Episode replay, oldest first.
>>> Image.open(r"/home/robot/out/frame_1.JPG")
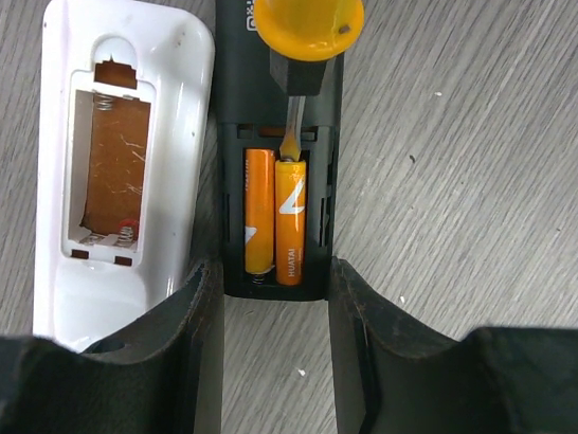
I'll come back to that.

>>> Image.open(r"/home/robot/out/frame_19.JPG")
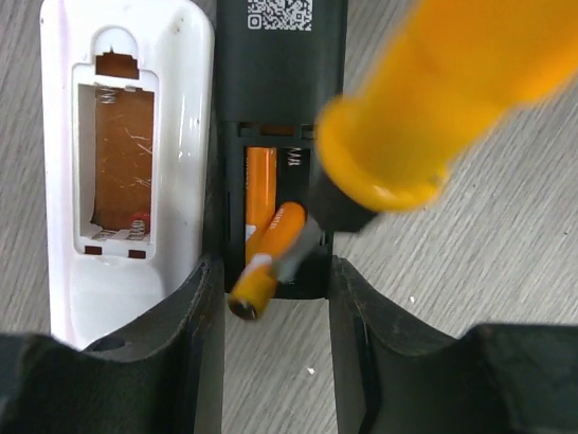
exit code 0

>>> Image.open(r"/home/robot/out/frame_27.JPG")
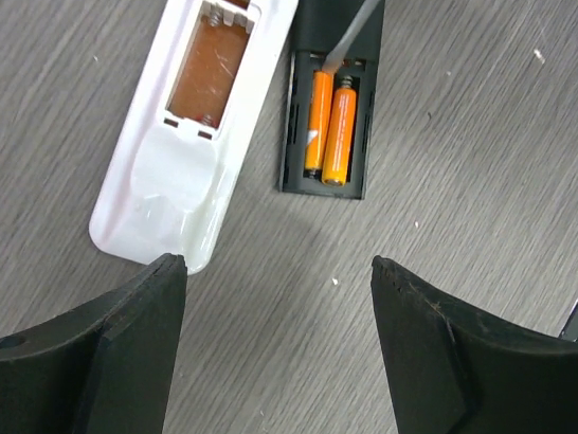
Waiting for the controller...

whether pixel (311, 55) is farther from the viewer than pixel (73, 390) Yes
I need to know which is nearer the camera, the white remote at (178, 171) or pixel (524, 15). The white remote at (178, 171)
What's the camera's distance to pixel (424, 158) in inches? 8.0 inches
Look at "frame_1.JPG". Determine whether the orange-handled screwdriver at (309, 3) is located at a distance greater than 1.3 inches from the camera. Yes
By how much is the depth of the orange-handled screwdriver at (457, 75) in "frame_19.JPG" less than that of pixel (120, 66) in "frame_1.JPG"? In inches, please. 3.0 inches
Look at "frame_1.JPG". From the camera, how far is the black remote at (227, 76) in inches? 4.9 inches
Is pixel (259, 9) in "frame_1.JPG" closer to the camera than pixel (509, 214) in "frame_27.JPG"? Yes
